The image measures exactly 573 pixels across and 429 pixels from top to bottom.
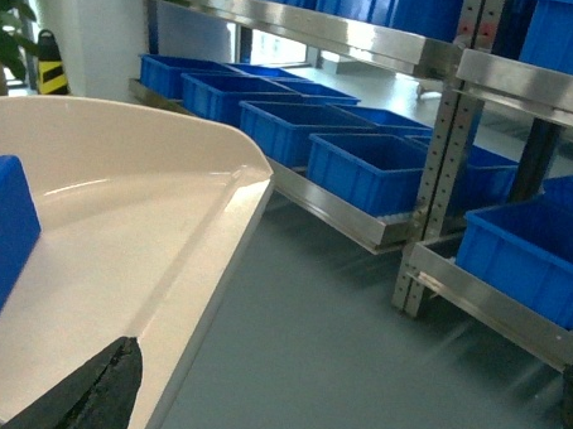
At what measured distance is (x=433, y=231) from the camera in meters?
1.609

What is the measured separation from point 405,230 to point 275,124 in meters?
0.664

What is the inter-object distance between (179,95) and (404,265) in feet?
4.956

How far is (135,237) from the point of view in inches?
10.95

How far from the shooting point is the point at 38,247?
26.7 cm

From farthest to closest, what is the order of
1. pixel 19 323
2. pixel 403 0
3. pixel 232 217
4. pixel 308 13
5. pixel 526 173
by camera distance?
pixel 526 173, pixel 308 13, pixel 403 0, pixel 232 217, pixel 19 323

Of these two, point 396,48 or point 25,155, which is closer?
point 25,155

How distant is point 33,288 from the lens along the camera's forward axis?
24.2 centimetres

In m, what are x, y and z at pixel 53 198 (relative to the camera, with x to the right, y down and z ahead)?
(-0.139, -0.009, 0.303)

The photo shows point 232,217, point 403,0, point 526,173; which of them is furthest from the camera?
point 526,173

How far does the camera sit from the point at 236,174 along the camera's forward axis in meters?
0.331

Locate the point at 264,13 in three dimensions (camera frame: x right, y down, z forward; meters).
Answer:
(-0.080, -0.729, 1.842)

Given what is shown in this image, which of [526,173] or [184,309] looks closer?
[184,309]

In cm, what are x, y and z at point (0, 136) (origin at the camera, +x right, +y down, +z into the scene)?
(-16.9, -4.6, 30.1)

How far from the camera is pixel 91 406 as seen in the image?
0.078m

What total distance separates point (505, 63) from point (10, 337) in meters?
1.222

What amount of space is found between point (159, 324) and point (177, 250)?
6.2cm

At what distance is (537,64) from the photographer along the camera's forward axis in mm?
1154

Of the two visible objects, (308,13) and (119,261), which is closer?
(119,261)

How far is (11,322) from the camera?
22.0 centimetres

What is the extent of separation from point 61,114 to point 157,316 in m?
0.170

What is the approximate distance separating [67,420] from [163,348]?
13.3 centimetres

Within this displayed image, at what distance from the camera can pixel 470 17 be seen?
1359 millimetres
